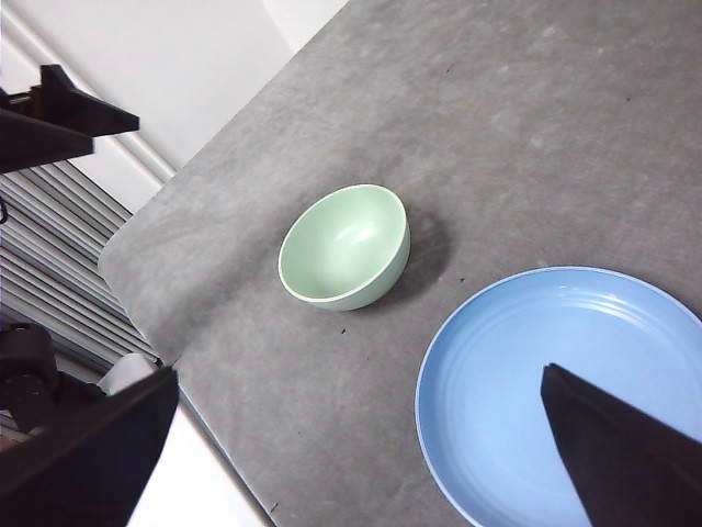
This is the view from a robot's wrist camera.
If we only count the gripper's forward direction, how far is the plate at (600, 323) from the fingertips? 8.7 in
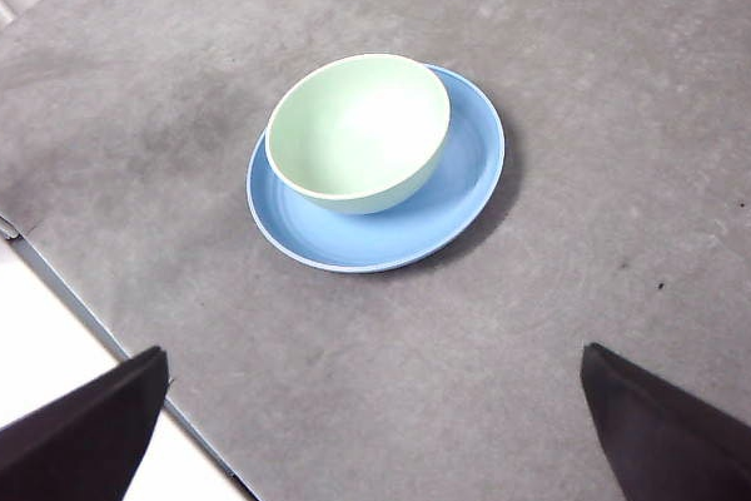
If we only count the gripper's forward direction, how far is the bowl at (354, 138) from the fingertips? 13.8 in
